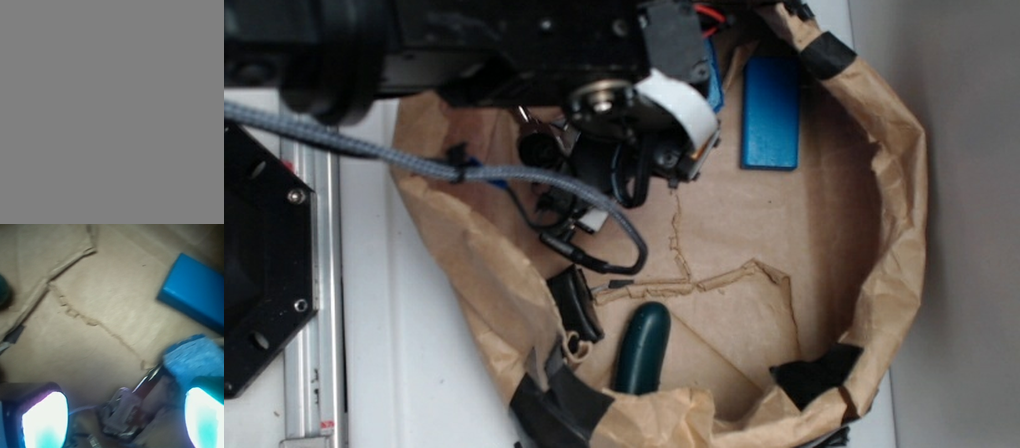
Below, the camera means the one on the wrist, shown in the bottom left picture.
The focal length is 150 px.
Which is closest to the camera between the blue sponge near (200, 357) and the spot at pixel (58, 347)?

Of the blue sponge near (200, 357) and the spot at pixel (58, 347), the shallower in depth is the blue sponge near (200, 357).

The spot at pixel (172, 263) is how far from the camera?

The camera sees the spot at pixel (172, 263) at a depth of 11.3 centimeters.

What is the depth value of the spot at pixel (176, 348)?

The camera's distance to the spot at pixel (176, 348) comes out to 9.0 centimeters.

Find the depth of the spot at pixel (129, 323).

In this image, the depth of the spot at pixel (129, 323) is roughly 11.0 centimeters.

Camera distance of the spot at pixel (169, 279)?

Looking through the camera, the spot at pixel (169, 279) is about 9.7 centimeters away.

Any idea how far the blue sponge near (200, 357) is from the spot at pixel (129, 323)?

The blue sponge near (200, 357) and the spot at pixel (129, 323) are 5.1 centimeters apart.

